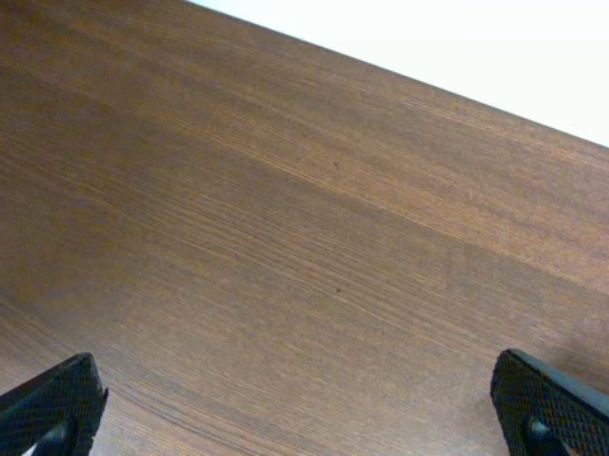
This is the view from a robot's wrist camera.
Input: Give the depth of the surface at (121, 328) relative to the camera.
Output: 40.2 cm
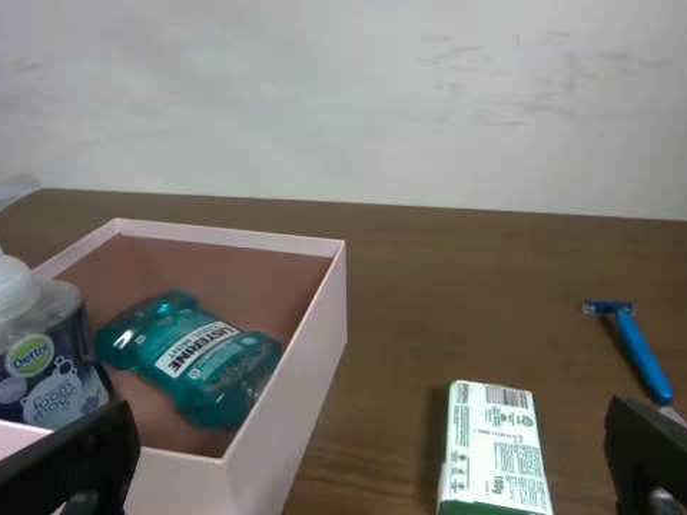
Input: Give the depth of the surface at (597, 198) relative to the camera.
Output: 58.6 cm
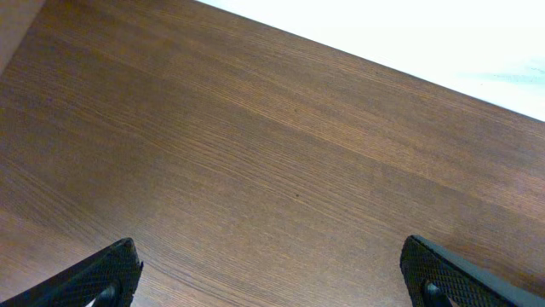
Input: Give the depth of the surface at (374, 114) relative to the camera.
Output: 42.5 cm
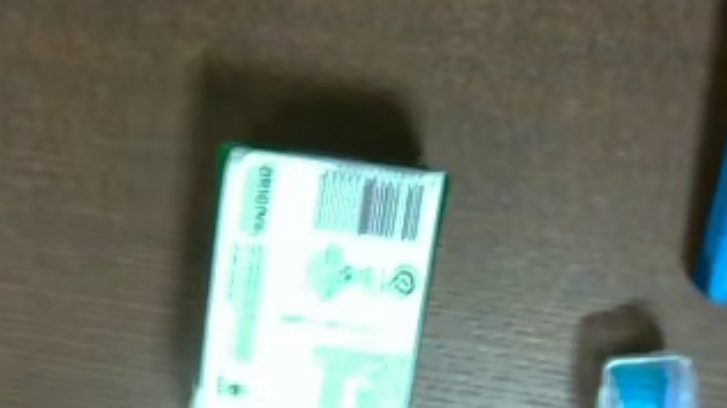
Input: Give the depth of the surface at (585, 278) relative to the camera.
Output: 22.1 cm
